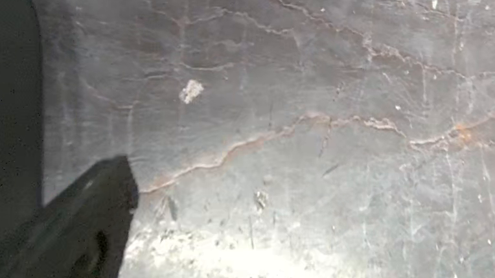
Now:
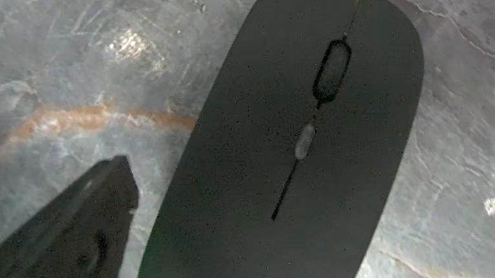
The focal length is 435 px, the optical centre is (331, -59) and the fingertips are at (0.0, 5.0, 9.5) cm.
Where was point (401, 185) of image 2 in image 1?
[85, 130]
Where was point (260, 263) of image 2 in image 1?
out of view
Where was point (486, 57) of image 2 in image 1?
out of view
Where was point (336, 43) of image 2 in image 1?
out of view
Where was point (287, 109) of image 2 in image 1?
out of view
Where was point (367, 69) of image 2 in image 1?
out of view
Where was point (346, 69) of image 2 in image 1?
out of view
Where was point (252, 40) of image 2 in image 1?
out of view
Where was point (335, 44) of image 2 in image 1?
out of view
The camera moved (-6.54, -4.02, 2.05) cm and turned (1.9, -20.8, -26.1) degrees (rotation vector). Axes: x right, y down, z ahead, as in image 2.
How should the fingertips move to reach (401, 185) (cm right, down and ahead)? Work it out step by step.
In image 1: (85, 130)
Lens distortion: small
With the camera's turn undone = (85, 130) rotated by (-1.9, 20.8, 26.1) degrees = (208, 40)
Shift in x = 208 - 401 = -193 px
Pixels from centre = 208 - 331 = -123 px
Depth = (focal length * move right - pixels from centre * move ahead) / shift = (435 * (-6.54) - (-123) * 2.05) / (-193) = (-2844.9 - (-252.15)) / (-193) = -2592.75 / (-193) = 13.4 cm
Right of the camera: about 2.1 cm
Down from the camera: about 7.0 cm
Offset = (right, down, depth) - fingertips = (2.1, 7.0, 13.4) - (0.0, 5.0, 9.5) = (2.1, 2.0, 3.9) cm
Between the fingers? no
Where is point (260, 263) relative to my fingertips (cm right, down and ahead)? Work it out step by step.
In image 1: out of view, so can't triangulate
Depth by eye: about 11.6 cm
Right of the camera: about -1.9 cm
Down from the camera: about 8.0 cm
Offset = (right, down, depth) - fingertips = (-1.9, 8.0, 11.6) - (0.0, 5.0, 9.5) = (-1.9, 3.0, 2.1) cm
Between the fingers? no
